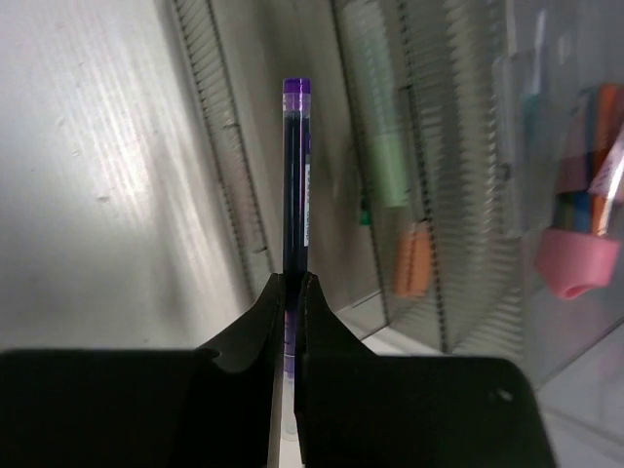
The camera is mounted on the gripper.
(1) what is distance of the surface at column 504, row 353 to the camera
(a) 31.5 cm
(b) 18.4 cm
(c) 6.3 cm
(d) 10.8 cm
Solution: b
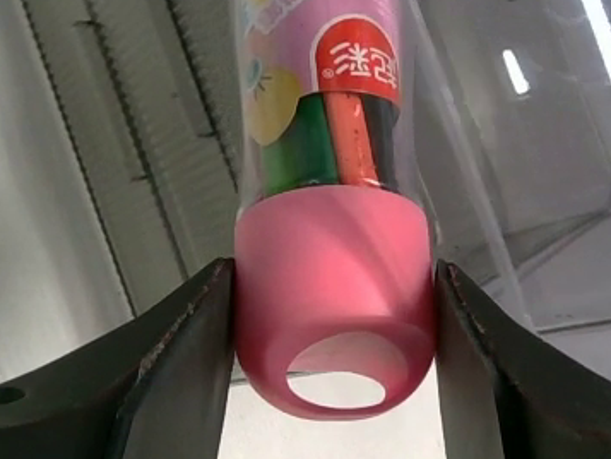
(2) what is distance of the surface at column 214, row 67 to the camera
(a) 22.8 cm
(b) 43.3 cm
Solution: a
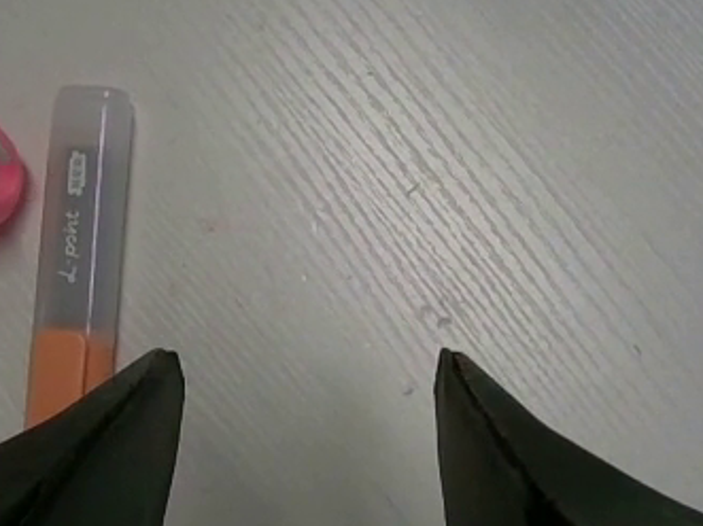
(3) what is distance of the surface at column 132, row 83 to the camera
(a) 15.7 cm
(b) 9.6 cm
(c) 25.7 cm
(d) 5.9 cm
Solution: c
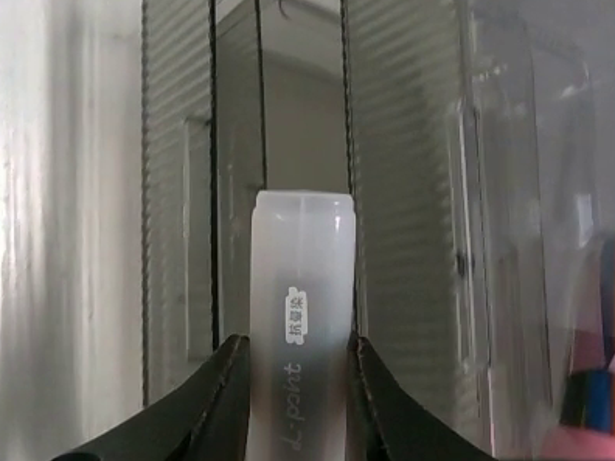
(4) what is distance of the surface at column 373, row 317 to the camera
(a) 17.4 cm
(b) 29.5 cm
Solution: a
